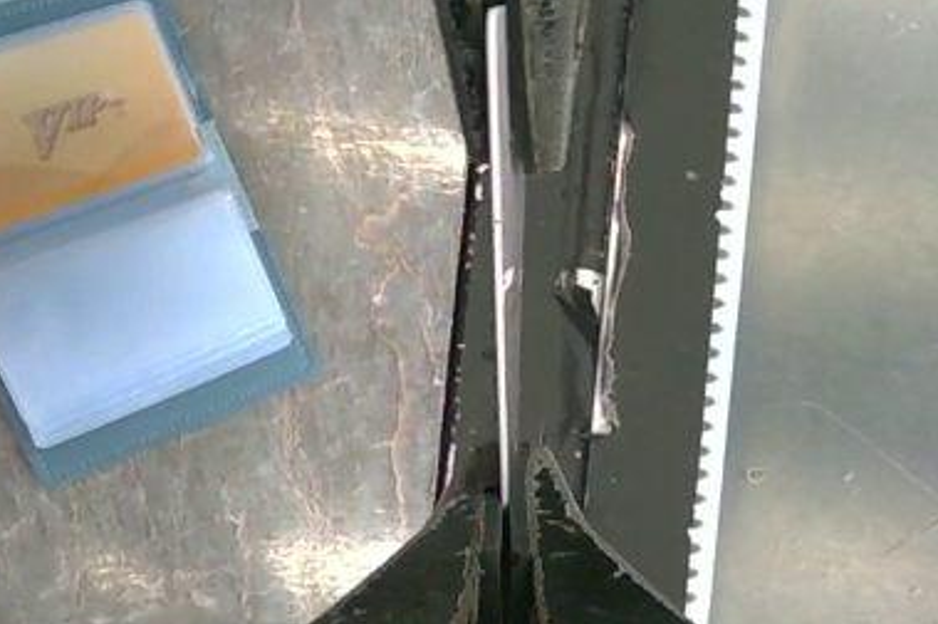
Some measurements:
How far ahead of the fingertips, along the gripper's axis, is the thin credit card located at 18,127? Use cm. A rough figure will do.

19

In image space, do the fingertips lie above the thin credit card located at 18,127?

no

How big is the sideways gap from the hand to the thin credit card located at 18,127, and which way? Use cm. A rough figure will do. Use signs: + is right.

-17

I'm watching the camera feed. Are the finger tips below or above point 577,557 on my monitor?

above

